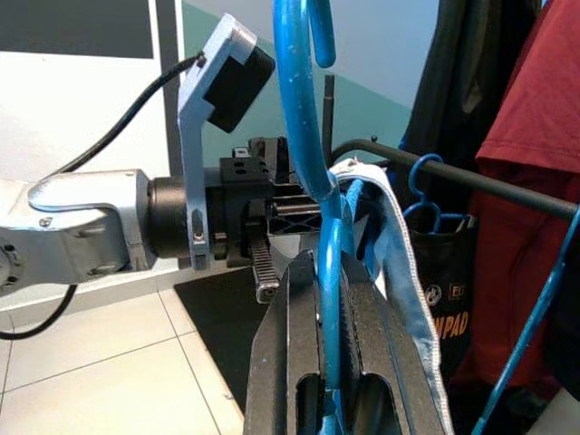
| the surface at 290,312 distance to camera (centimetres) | 7.6 |
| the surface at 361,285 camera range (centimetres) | 8.2 |
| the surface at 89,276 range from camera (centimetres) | 20.5 |
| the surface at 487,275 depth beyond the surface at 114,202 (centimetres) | 26.6 |
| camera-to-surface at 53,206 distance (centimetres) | 18.8 |
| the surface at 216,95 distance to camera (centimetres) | 17.4 |
